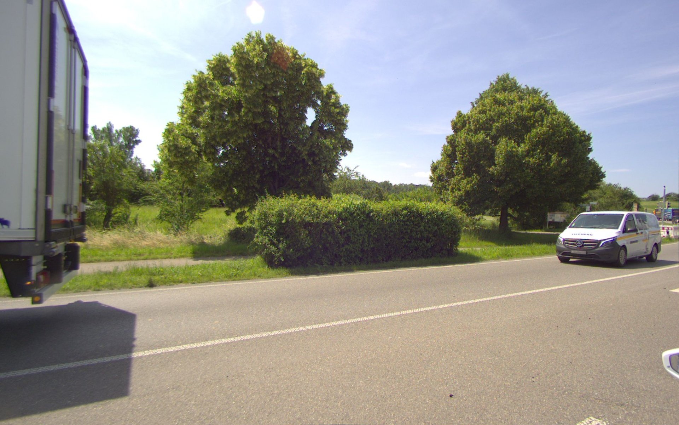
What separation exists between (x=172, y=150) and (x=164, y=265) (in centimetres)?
547

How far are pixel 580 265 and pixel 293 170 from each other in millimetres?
11454

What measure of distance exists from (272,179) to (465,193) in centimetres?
1329

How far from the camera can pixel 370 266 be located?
10213mm

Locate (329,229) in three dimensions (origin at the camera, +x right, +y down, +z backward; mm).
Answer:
(-377, 423, -10461)

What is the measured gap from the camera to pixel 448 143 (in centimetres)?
2644

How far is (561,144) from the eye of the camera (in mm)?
21569

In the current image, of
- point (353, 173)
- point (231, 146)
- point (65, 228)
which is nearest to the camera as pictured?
point (65, 228)

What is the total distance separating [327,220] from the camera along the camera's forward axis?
10.2 metres

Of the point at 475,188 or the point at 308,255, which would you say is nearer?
the point at 308,255

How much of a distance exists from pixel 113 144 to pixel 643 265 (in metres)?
14.4

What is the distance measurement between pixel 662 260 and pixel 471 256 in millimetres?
6807

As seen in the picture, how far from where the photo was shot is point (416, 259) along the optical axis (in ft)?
38.2

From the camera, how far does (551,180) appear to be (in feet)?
73.6

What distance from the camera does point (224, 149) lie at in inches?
575

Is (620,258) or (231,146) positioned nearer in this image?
(620,258)

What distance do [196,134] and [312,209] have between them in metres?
6.91

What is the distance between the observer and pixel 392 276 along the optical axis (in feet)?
27.4

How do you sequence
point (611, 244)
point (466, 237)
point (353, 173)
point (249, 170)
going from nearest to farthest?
point (611, 244) < point (249, 170) < point (466, 237) < point (353, 173)

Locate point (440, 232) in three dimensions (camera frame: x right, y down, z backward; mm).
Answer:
(3664, 637, -12945)

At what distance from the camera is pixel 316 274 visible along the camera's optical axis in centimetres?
866

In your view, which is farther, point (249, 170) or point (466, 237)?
point (466, 237)

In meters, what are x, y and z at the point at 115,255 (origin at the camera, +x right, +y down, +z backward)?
(-2.98, 0.51, -4.58)
